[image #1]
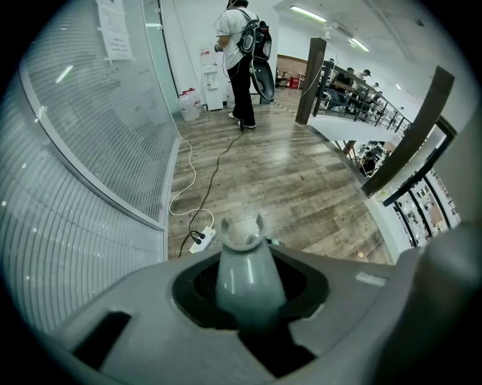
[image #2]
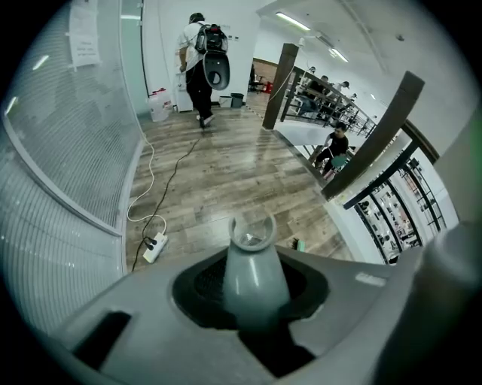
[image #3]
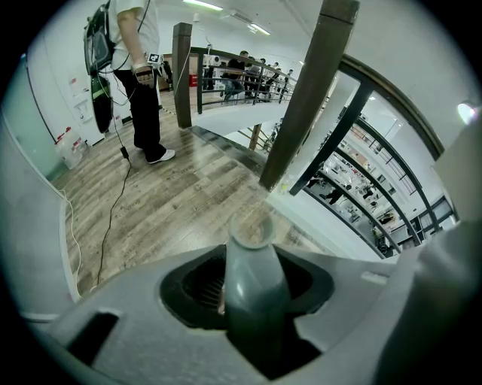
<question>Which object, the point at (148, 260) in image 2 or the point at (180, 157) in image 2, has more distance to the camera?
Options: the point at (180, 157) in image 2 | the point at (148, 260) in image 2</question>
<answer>the point at (180, 157) in image 2</answer>
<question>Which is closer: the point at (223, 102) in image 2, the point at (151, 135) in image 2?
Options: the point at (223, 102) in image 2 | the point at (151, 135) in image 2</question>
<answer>the point at (151, 135) in image 2</answer>
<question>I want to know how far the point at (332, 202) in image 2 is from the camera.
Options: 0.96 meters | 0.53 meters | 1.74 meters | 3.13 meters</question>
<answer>0.96 meters</answer>
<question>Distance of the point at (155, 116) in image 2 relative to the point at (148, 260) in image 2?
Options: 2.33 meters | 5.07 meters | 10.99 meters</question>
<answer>2.33 meters</answer>
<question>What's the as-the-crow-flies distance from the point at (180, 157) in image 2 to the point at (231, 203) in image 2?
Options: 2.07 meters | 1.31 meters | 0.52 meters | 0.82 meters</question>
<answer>0.82 meters</answer>
